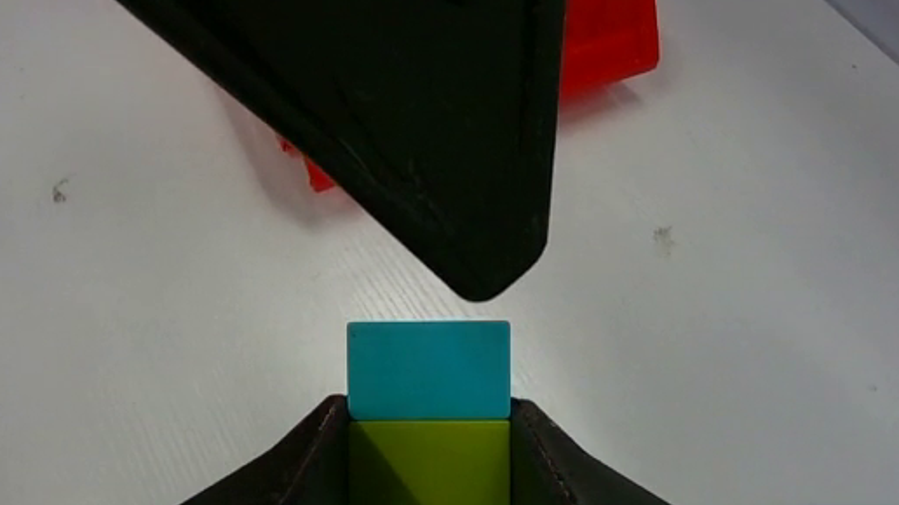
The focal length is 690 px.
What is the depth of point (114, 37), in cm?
45.4
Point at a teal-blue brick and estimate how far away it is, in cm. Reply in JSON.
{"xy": [412, 370], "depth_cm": 13.3}
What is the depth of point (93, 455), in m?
0.33
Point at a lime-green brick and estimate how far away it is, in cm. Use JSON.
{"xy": [412, 467], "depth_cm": 13.1}
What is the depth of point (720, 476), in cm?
34.6
